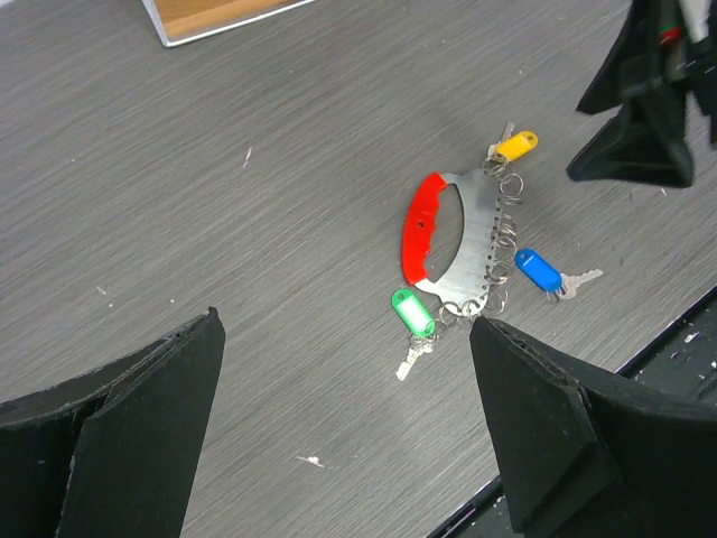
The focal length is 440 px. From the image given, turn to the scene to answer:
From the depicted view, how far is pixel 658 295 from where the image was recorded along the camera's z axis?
1.333 ft

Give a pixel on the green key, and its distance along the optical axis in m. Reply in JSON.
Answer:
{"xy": [411, 313], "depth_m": 0.392}

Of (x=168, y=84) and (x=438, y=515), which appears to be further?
(x=168, y=84)

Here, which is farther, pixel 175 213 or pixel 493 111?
pixel 493 111

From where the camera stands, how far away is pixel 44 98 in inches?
18.12

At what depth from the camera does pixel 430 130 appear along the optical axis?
1.489 feet

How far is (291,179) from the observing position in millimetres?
435

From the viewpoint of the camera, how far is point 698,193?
43.8 cm

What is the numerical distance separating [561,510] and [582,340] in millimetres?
343

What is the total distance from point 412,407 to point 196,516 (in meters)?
0.194

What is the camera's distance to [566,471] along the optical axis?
0.086 meters

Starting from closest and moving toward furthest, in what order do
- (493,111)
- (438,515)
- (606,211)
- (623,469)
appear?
(623,469)
(438,515)
(606,211)
(493,111)

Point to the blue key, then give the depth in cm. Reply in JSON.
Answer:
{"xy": [538, 272], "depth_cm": 40.7}

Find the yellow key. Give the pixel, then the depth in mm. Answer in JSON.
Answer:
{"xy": [517, 147], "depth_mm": 442}

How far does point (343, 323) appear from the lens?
0.394 m

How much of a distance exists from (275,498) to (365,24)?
489 millimetres

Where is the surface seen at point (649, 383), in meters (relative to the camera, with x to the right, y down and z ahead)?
(0.254, 0.099, 0.382)

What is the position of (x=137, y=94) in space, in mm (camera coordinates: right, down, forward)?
(-236, -188, 463)

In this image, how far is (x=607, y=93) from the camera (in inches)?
12.62

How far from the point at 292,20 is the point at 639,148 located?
1.287 feet

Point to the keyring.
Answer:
(464, 241)
